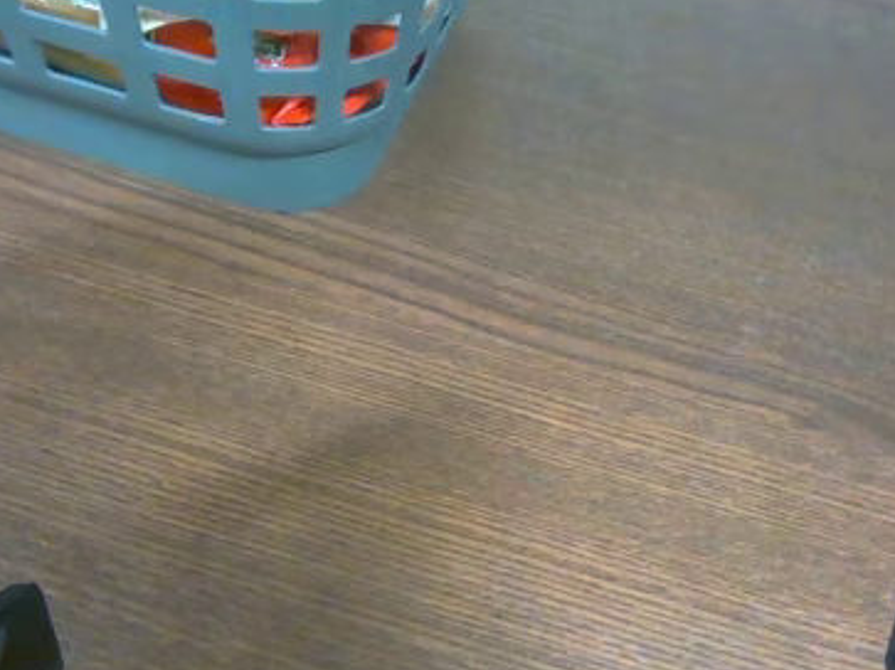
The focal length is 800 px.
**how much to nudge the hand left or right for the basket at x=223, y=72
I need it in m. Return JSON. Count right as positive.**
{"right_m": -0.073}

**how far is the basket in front of gripper along the direction its pointing
I need it in m. Return JSON.**
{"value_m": 0.160}

**wrist cam: the basket above or below the jaws' center line, how far
I need it in m. Return JSON. Positive means down.**
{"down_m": -0.045}

